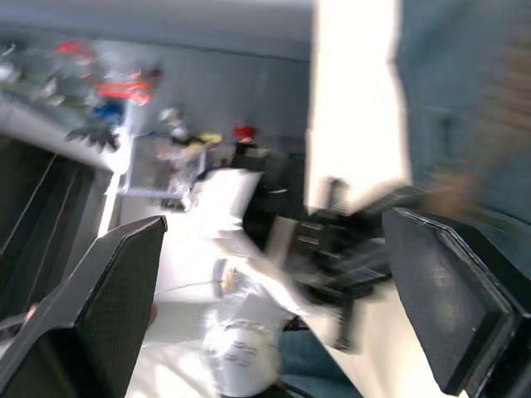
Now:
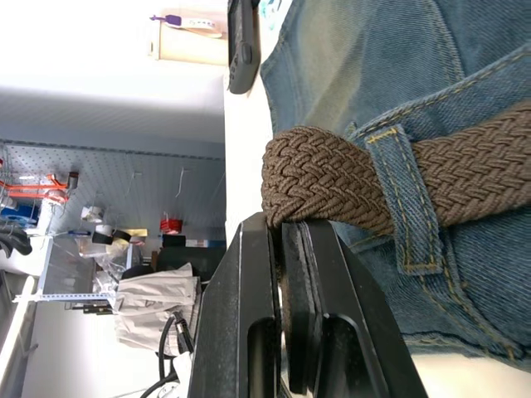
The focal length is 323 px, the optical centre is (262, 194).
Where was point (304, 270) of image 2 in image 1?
on the gripper
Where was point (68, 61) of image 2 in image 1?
out of view
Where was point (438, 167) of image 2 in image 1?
moved
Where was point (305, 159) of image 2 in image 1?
moved
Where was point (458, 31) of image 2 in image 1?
out of view
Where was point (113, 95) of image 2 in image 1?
out of view
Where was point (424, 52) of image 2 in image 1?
out of view
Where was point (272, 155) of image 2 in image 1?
moved
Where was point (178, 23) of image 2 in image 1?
out of view
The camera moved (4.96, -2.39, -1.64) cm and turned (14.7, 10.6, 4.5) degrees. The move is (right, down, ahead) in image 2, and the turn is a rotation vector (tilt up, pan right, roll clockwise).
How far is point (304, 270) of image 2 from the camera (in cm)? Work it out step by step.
Same point in image 1: it moves with the camera, so can't triangulate
Depth by eye ≈ 6.7 cm
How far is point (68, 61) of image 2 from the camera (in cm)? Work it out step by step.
Same point in image 1: out of view, so can't triangulate
Depth by eye ≈ 78.6 cm
